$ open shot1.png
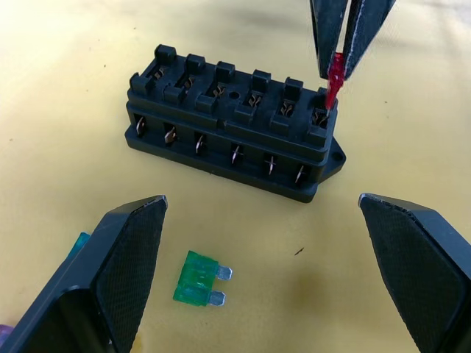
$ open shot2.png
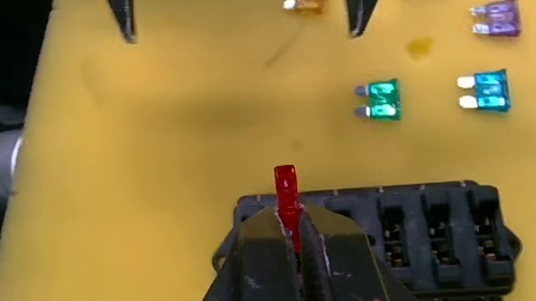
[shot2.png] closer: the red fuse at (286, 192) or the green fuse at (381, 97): The red fuse.
